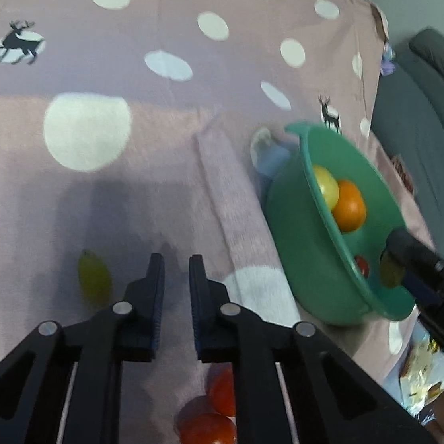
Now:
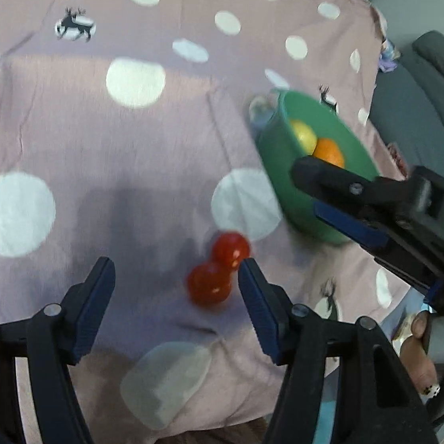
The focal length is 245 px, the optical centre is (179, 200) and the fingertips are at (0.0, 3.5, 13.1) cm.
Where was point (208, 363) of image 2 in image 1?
out of view
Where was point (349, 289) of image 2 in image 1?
[365, 356]
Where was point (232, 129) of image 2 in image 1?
[234, 197]
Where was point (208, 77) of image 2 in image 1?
[194, 109]
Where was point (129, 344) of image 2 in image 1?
out of view
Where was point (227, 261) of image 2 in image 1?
[227, 412]
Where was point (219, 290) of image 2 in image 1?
out of view
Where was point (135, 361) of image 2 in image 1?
out of view
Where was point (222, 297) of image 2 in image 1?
out of view
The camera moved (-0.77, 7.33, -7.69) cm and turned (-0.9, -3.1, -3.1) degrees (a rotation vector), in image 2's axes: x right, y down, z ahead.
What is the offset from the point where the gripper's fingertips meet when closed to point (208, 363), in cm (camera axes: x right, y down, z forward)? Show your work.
Match in image 1: out of view, so can't triangulate
Depth by eye ≈ 12.7 cm
Right of the camera ≈ 1.8 cm
Down from the camera ≈ 10.2 cm
Offset = (right, down, depth) - fingertips = (1.8, 10.2, 12.7) - (0.0, 3.5, 13.1) = (1.8, 6.7, -0.4) cm
Between the fingers? no
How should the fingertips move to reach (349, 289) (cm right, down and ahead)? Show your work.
Match in image 1: (365, 356)
Lens distortion: too large to triangulate
Depth by eye ≈ 23.4 cm
Right of the camera ≈ 21.0 cm
Down from the camera ≈ 11.0 cm
Offset = (right, down, depth) - fingertips = (21.0, 11.0, 23.4) - (0.0, 3.5, 13.1) = (21.0, 7.5, 10.3) cm
Between the fingers? no
